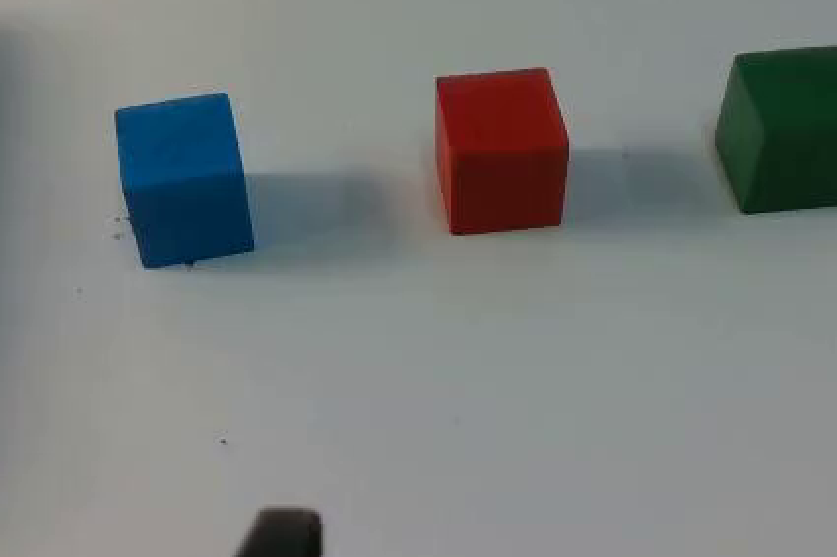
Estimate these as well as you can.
For the quickest grab of the blue cube at (184,185), should the gripper parked at the right or left edge of the picture be used?
[A] right [B] left
=> [B] left
Cutting a strip off one side of this photo to lose the red cube at (499,121) but keep the green cube at (800,121), which side should I cut, right or left?
[A] left [B] right
=> [A] left
To crop the blue cube at (184,185) out of this picture while leaving the red cube at (499,121) in, which edge, left or right, should the crop come from?
[A] right [B] left
=> [B] left
Once the photo is flipped left to right, which side of the frame holds the green cube at (800,121), left or right?
[A] right [B] left
=> [B] left
